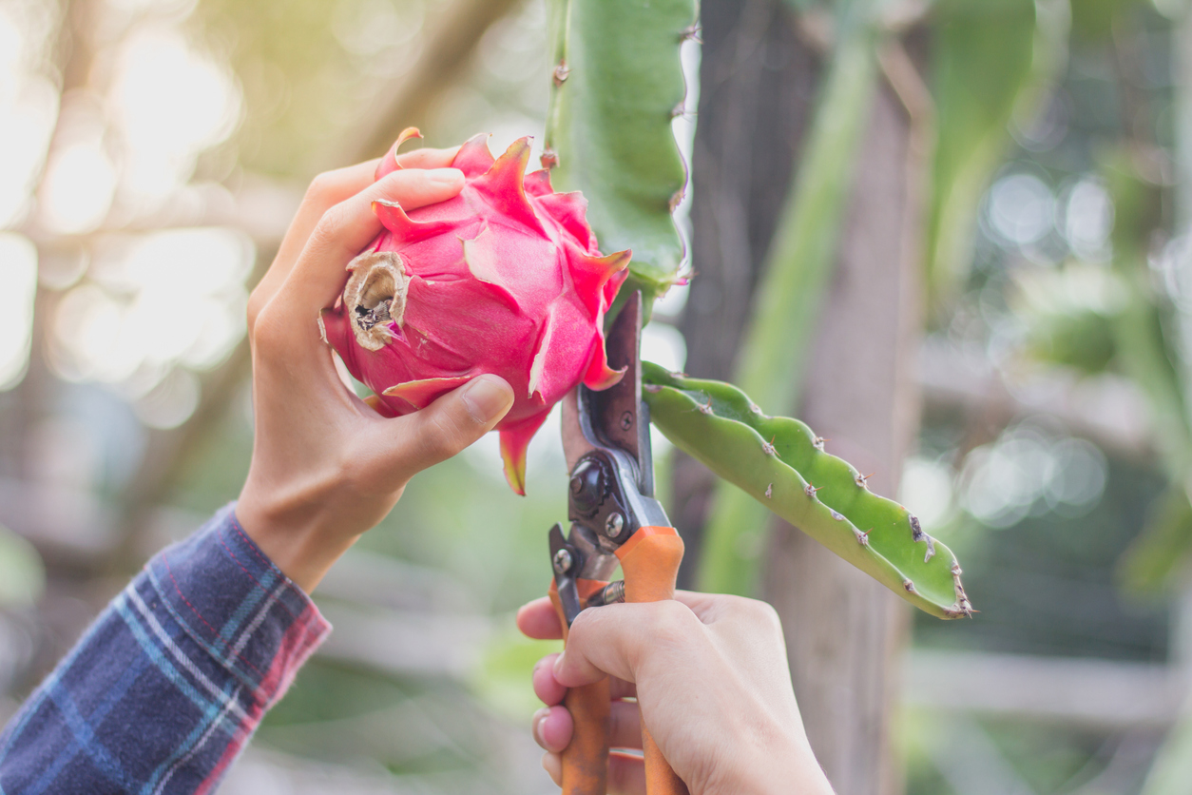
- From where this photo was taken, how far away is the green cactus stem at [805, 487]? Use m. Roughly is fine. Answer in a sentence.
- As far as I can tell, the green cactus stem at [805, 487] is 0.34 m from the camera.
